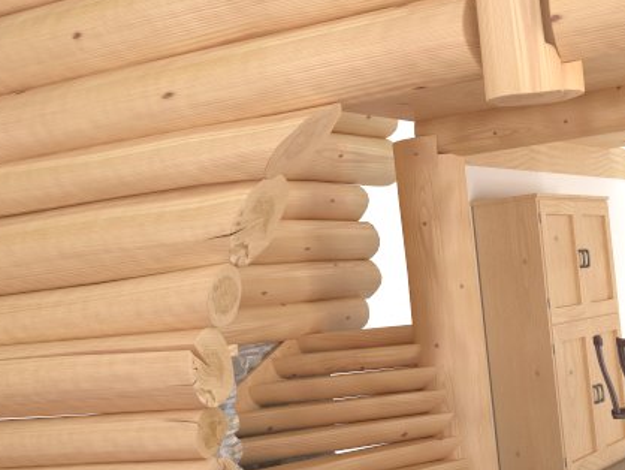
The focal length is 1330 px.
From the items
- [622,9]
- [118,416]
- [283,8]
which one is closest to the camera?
[622,9]

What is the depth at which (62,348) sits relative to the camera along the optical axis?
799 centimetres

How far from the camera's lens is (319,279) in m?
11.1

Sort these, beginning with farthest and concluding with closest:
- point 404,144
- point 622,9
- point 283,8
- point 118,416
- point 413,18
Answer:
point 404,144, point 118,416, point 283,8, point 413,18, point 622,9

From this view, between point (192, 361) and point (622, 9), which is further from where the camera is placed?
point (192, 361)

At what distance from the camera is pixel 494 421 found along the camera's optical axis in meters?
11.0

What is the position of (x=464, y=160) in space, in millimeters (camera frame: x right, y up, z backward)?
(1209, 586, -10571)

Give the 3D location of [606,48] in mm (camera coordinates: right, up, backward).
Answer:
(1406, 888, -6369)

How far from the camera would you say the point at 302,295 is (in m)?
11.0

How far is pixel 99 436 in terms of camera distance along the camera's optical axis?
7.83m

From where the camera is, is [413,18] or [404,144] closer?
[413,18]

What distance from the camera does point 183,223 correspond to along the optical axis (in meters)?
7.59

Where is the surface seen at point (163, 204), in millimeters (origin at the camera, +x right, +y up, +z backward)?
(-860, 175, -7712)

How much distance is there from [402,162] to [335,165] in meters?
1.23

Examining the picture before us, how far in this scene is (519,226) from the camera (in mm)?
10890

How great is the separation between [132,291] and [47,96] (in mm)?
1288

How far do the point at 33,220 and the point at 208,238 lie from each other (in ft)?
4.36

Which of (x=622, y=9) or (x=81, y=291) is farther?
(x=81, y=291)

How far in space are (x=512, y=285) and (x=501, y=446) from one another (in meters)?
1.36

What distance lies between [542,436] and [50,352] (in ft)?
14.9

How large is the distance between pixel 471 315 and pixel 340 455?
1597mm

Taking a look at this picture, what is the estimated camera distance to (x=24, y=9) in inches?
327

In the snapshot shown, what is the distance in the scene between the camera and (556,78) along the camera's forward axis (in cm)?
643
